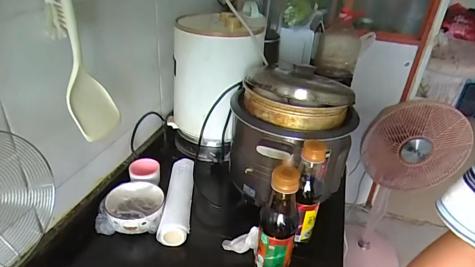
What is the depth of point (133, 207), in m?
0.692
